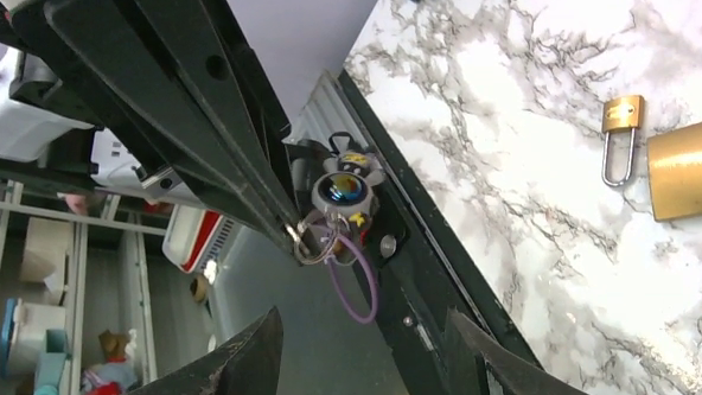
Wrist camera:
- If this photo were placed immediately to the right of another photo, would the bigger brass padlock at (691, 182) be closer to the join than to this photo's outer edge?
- No.
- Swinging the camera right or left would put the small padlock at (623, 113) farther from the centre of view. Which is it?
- Left.
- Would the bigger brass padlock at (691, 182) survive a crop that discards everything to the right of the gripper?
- No.
